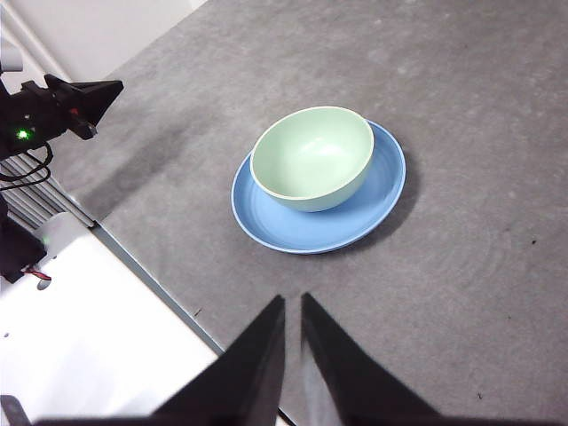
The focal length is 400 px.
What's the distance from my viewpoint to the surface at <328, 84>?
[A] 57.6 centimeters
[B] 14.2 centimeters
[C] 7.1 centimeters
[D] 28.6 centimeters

[A]

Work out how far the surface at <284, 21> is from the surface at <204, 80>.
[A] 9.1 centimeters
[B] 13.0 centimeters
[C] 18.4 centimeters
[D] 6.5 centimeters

[C]

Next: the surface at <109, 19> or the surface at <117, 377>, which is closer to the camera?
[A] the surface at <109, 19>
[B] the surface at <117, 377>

[B]

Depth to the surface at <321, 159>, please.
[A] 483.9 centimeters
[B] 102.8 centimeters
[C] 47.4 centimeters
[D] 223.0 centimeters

[C]

